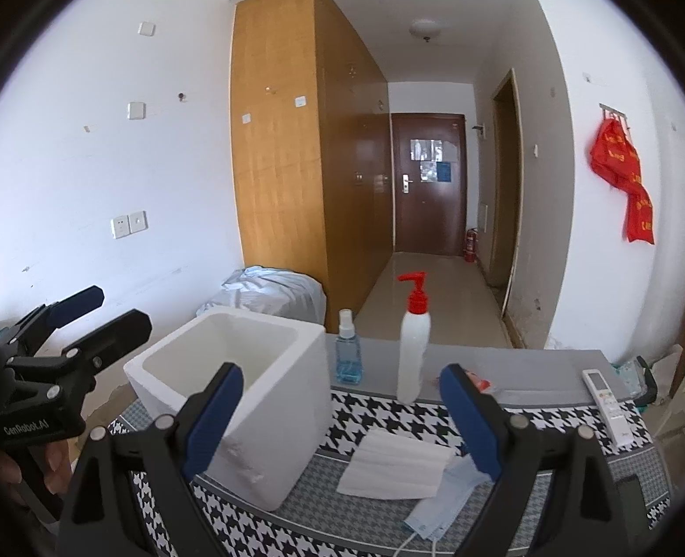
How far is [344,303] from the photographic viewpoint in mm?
1826

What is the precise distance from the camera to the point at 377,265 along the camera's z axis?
2.846 meters

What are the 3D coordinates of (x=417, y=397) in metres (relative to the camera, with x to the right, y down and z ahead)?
(0.115, 0.181, 0.371)

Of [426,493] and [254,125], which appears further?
[254,125]

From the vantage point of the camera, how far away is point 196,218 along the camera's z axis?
4.114 ft

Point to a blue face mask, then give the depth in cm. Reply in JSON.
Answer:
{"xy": [441, 502], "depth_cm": 20.1}

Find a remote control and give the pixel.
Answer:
[608, 406]

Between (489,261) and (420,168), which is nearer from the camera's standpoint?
(489,261)

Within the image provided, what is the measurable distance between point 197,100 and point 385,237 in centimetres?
258.8

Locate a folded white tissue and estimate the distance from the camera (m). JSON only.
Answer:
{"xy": [397, 467], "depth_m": 0.258}

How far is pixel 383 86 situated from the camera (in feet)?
8.996

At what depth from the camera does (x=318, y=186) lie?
1.352 meters

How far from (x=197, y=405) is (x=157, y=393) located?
0.170 m

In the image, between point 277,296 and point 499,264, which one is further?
point 499,264

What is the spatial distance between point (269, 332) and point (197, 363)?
11.4 cm

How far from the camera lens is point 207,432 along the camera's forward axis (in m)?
0.070

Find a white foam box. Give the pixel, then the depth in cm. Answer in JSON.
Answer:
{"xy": [284, 411], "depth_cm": 22.1}

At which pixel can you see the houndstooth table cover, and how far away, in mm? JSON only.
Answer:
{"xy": [384, 410], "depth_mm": 361}

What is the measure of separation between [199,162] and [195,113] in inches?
11.58

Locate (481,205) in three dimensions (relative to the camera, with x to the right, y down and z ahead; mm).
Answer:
(1764, -943, 3007)

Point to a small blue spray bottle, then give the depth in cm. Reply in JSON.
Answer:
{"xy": [349, 349], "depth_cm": 40.5}

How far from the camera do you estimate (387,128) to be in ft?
10.082

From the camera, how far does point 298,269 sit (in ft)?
5.149
